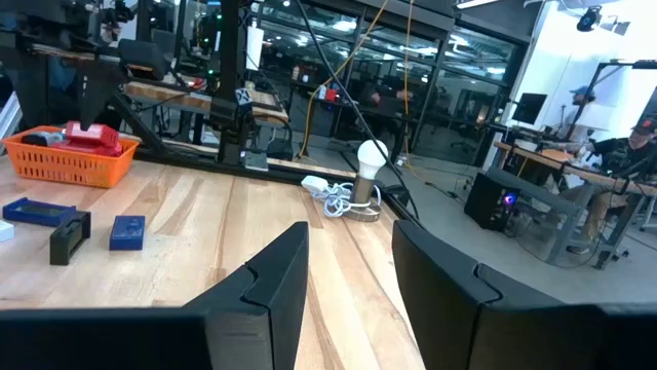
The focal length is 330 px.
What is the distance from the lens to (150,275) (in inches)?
14.66

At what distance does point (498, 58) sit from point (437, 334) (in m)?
5.46

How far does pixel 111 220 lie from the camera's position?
0.46m

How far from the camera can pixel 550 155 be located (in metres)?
3.05

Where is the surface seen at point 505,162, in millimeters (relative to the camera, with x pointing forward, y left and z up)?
(3663, -1952, 246)

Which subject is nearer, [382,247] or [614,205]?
[382,247]

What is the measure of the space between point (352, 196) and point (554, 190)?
3303mm

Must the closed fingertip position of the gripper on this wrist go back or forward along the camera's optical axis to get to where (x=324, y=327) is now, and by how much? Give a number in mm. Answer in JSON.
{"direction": "forward", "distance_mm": 252}

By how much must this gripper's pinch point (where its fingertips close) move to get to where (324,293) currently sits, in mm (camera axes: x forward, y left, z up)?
(307, 13, -115)

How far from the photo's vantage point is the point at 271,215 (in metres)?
0.60

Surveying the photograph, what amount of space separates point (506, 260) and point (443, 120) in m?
2.62

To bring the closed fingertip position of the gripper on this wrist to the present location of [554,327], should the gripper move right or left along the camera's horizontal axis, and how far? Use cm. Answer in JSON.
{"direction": "right", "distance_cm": 1.9}

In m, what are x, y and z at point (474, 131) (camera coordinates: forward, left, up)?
(4.876, -2.146, 0.790)

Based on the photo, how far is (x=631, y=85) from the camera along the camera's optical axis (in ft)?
13.22

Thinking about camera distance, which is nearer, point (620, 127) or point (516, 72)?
point (620, 127)

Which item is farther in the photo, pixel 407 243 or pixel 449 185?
pixel 449 185

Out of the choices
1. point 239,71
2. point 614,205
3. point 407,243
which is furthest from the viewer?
point 614,205

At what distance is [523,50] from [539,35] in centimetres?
25.2

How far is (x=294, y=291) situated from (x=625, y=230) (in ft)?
13.48

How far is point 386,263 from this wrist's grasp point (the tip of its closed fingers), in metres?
0.43

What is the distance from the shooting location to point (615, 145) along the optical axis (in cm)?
289.1

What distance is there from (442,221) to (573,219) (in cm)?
104.5

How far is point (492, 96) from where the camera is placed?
15.655 ft

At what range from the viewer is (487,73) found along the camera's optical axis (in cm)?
468.9

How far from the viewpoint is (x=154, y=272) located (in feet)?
1.25

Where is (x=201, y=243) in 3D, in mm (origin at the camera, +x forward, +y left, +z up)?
(459, 172, -79)

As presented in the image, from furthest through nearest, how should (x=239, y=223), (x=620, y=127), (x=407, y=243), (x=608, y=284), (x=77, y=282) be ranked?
(x=620, y=127) → (x=608, y=284) → (x=239, y=223) → (x=77, y=282) → (x=407, y=243)
